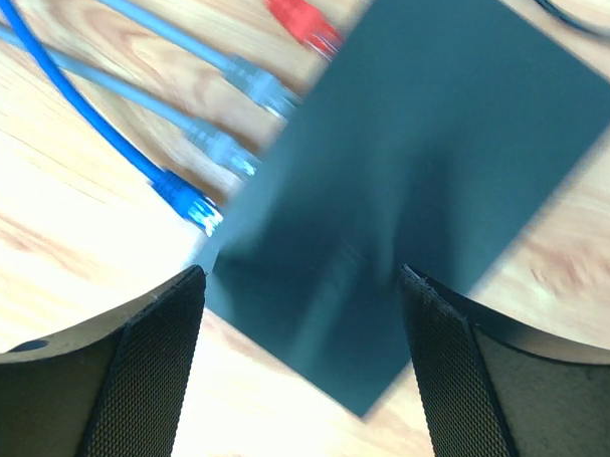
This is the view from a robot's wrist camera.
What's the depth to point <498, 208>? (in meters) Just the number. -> 0.143
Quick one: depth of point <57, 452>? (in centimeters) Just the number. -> 6.5
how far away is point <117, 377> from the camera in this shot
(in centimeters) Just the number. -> 8.0
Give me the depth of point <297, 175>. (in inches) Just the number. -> 5.8
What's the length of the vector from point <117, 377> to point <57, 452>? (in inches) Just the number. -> 0.7
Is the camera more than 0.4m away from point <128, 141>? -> no
